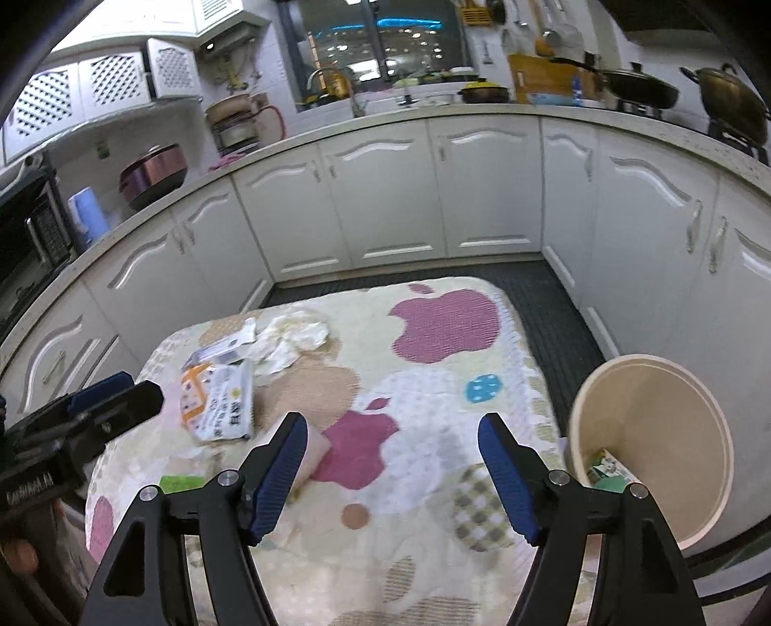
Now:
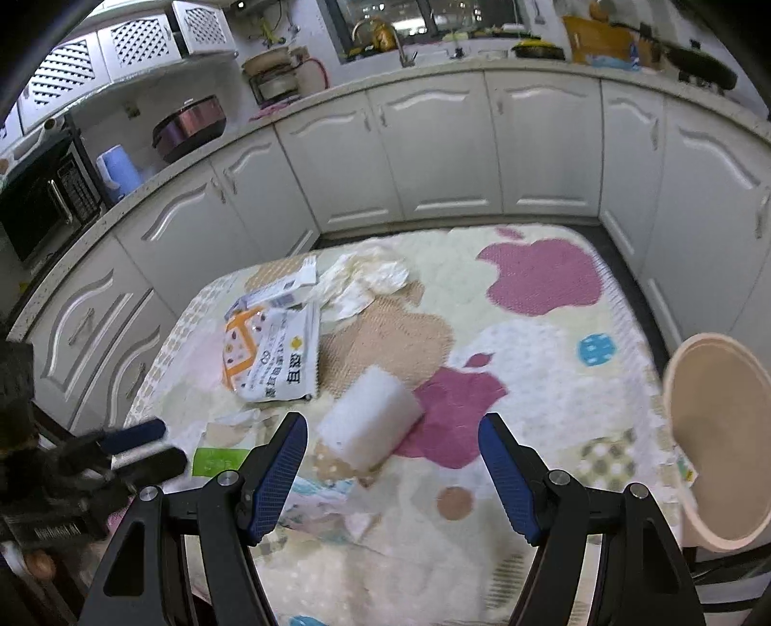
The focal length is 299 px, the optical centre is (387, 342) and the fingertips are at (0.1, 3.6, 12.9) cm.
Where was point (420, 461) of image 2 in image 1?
[329, 484]
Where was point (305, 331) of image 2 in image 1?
[242, 384]
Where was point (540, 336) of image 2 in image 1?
[433, 380]
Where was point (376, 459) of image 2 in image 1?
[296, 483]
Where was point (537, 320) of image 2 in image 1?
[432, 367]
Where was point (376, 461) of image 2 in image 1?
[296, 485]
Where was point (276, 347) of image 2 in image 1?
[221, 396]
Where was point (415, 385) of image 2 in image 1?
[326, 425]
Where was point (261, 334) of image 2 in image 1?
[210, 385]
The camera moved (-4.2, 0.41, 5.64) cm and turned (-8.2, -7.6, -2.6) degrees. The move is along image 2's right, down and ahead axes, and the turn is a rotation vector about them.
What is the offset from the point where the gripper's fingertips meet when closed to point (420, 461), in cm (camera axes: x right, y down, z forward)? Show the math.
In image 1: (329, 484)
Lens distortion: too large to triangulate
Depth ≈ 17.8 cm
Right of the camera ≈ 2.1 cm
Down from the camera ≈ 7.6 cm
Offset = (right, down, depth) - fingertips = (2.1, 7.6, 17.8) - (0.1, 3.6, 12.9) = (2.0, 4.0, 4.9) cm
Is that point where the fingertips would close? no
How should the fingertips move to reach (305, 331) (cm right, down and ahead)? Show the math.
In image 1: (242, 384)
Lens distortion: too large to triangulate
Depth ≈ 22.9 cm
Right of the camera ≈ -6.5 cm
Down from the camera ≈ -0.8 cm
Offset = (right, down, depth) - fingertips = (-6.5, -0.8, 22.9) - (0.1, 3.6, 12.9) = (-6.6, -4.4, 10.0) cm
Is that point where the fingertips would close? no
